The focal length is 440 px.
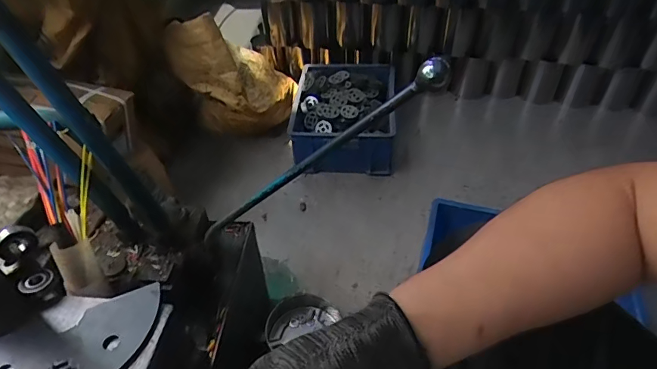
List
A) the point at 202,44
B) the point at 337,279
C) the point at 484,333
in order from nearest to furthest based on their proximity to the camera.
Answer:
the point at 484,333, the point at 337,279, the point at 202,44

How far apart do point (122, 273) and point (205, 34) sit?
0.734 meters

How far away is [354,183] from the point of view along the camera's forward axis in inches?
51.43

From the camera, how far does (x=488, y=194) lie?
1298 millimetres

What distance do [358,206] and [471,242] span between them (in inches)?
33.99

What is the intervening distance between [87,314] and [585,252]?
0.486m

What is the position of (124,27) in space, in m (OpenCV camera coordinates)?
(-0.488, -0.376, 1.054)

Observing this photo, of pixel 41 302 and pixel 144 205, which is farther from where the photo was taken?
pixel 144 205

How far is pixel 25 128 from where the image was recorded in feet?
1.649

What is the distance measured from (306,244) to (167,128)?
0.606 meters

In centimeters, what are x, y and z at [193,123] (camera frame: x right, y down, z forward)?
(-43.7, -19.8, 142.7)

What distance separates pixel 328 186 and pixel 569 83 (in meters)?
0.971

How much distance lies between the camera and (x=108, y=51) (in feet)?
3.491

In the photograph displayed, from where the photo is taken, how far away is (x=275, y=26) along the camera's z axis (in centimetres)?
159.4

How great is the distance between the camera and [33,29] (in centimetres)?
104.9

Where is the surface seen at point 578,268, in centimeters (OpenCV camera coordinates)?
(19.2, 6.5, 33.9)

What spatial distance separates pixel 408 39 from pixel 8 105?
4.177 feet

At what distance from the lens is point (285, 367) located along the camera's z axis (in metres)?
0.280

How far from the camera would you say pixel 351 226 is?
1155mm

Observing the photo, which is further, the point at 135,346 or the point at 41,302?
the point at 41,302

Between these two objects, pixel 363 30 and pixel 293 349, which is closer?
pixel 293 349

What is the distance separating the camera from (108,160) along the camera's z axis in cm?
53.0

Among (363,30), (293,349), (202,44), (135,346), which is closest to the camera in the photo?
(293,349)
